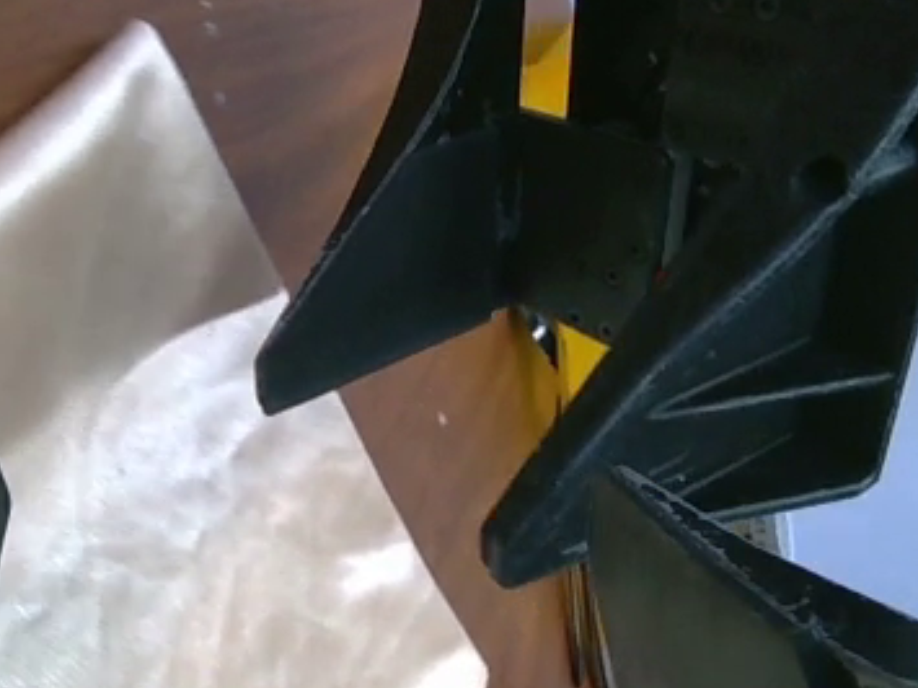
**Question:** Quick one: lateral offset from the jaws to the cloth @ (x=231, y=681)?
**Answer:** 0.021 m to the left

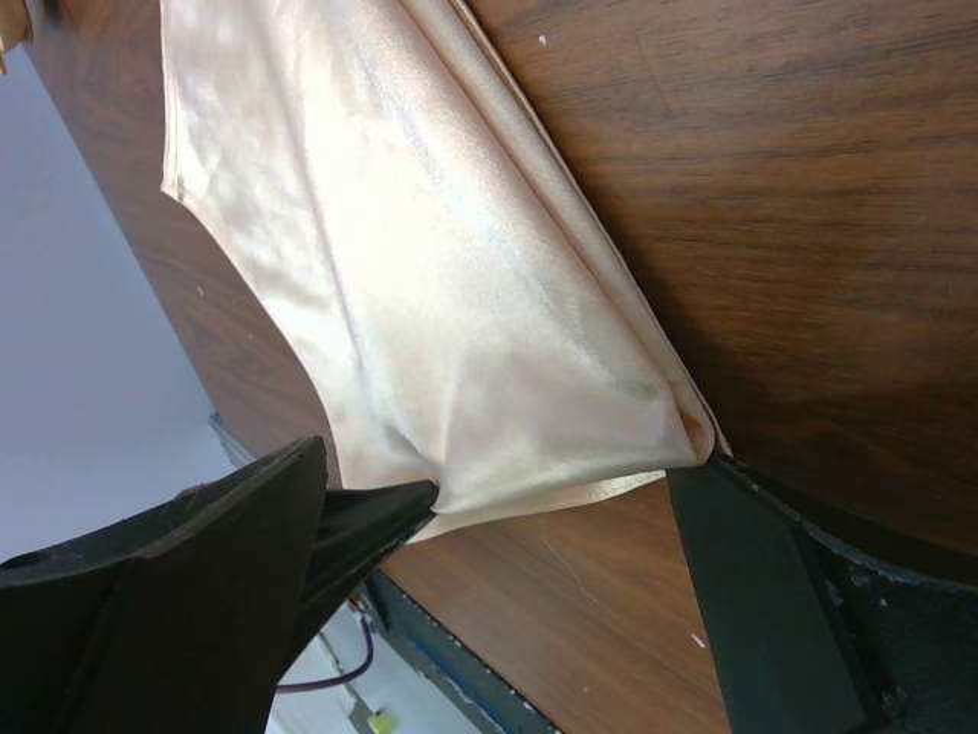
**Question:** Quick one: lateral offset from the jaws to the cloth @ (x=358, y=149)?
**Answer:** 0.043 m to the left

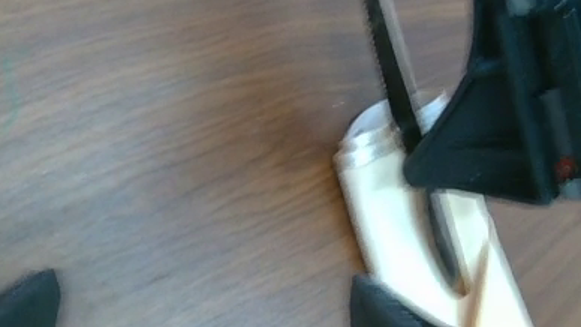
**Question:** Quick one: lateral offset from the jaws to the dark serrated knife?
**Answer:** 0.089 m to the right

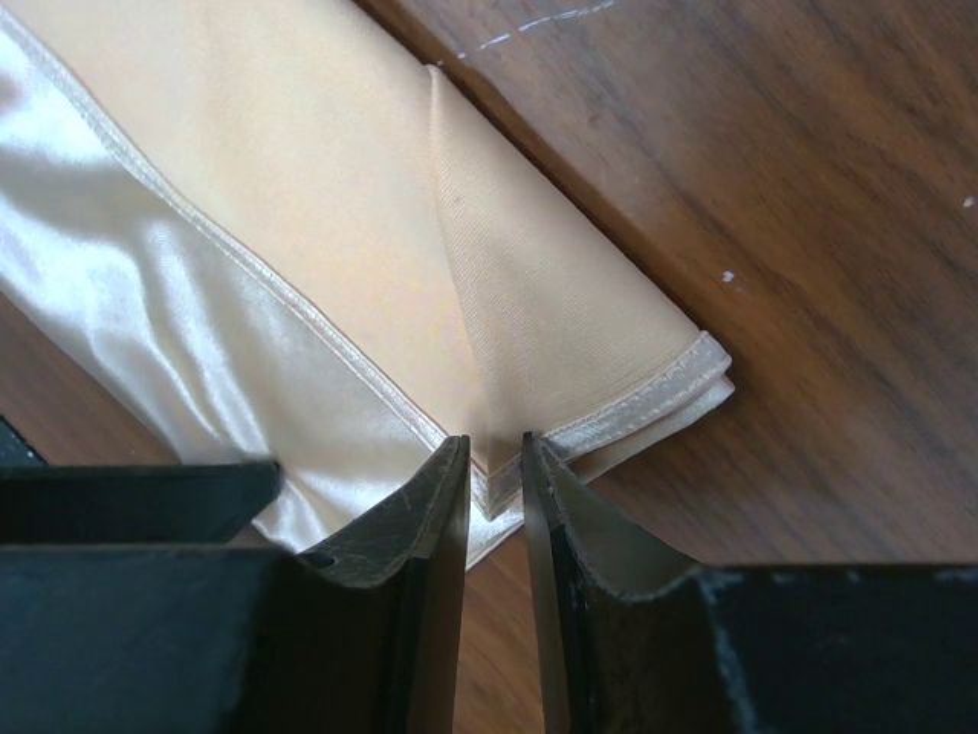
**Question:** Quick one: lateral offset from the jaws to the cloth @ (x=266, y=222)?
**Answer:** 0.060 m to the left

